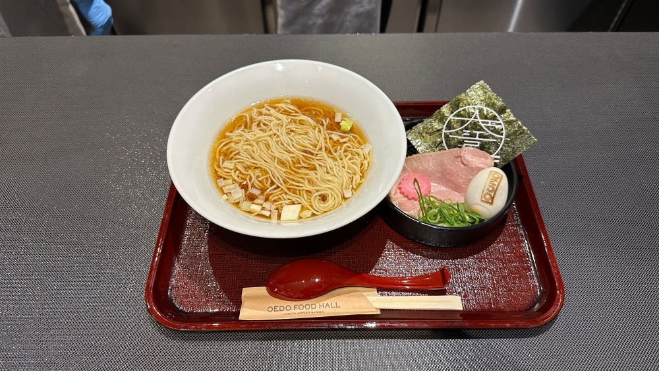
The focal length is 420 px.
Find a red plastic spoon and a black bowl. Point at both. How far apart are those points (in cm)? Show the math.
Red plastic spoon: at (338, 277), depth ≈ 37.7 cm
Black bowl: at (446, 232), depth ≈ 38.1 cm
Offset across the image ≈ 10.7 cm
Depth offset = 38.1 - 37.7 = 0.4 cm
Straight-line distance = √(offset across the image² + depth offset²) = √(10.7² + 0.4²) = 10.7 cm
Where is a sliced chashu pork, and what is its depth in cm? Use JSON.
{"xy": [441, 175], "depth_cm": 44.1}
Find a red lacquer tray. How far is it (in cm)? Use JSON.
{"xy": [363, 247], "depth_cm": 41.1}
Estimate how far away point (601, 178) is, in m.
0.47
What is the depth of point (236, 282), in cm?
39.1
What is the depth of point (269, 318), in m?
0.36
